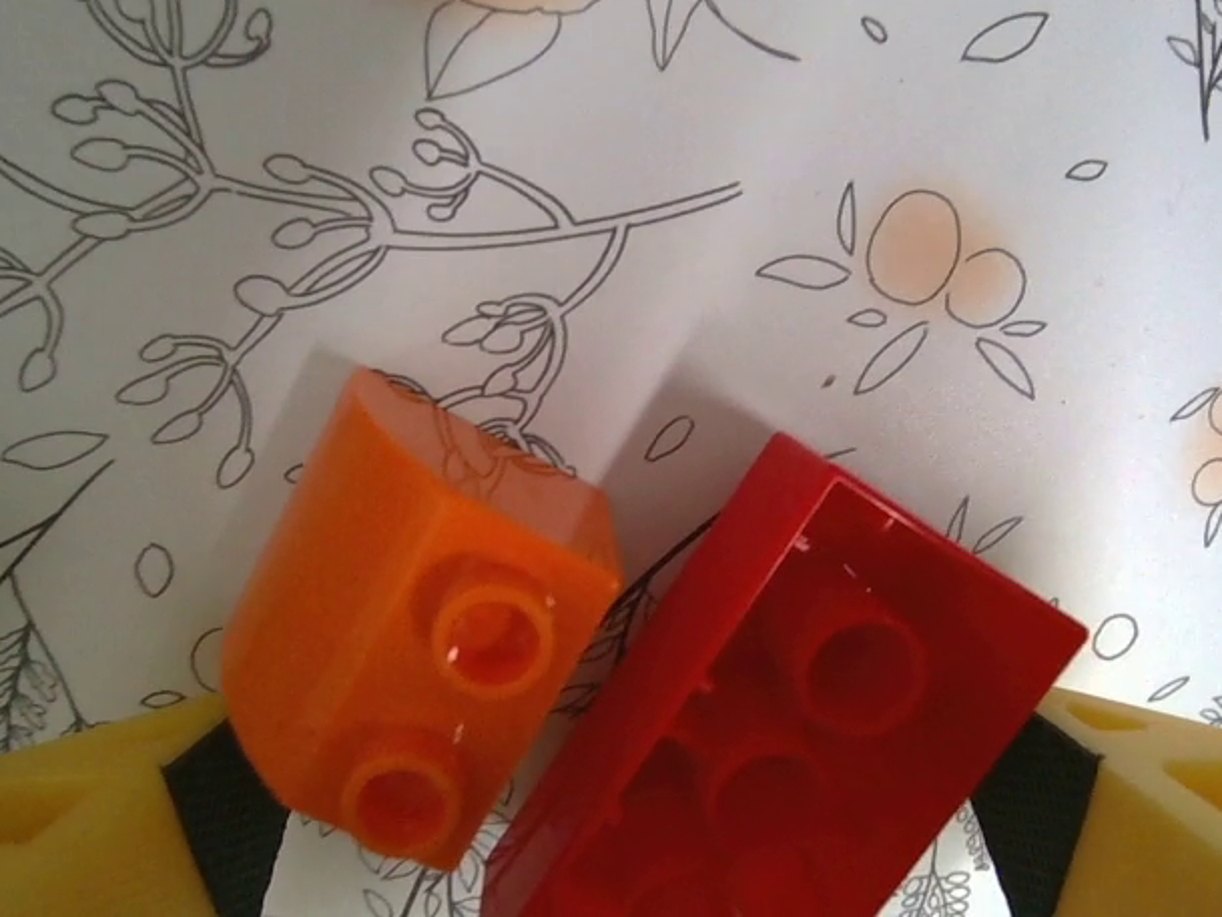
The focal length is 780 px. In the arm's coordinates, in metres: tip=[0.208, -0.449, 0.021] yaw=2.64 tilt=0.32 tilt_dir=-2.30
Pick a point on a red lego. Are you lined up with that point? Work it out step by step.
Red lego: at (833, 671)
Going straight down, the gripper lands at: (629, 722)
Gap right in the picture: about 0.019 m
Gap up in the picture: about 0.014 m
Picture right, in the arm's axes = (cos(yaw), sin(yaw)) = (cos(2.64), sin(2.64)) = (-0.877, 0.481)
Picture up, in the arm's axes = (-sin(yaw), cos(yaw)) = (-0.481, -0.877)
Move = gap right * picture right + gap up * picture up = 0.019 * (-0.877, 0.481) + 0.014 * (-0.481, -0.877) = (-0.023, -0.003) m
Goal = tip + move = (0.208, -0.449) + (-0.023, -0.003) = (0.185, -0.452) m
Length of the move = sqrt((-0.023)^2 + (-0.003)^2) = 0.023 m
Lined up (within 0.02 m)? 0.023 >= 0.02, so no
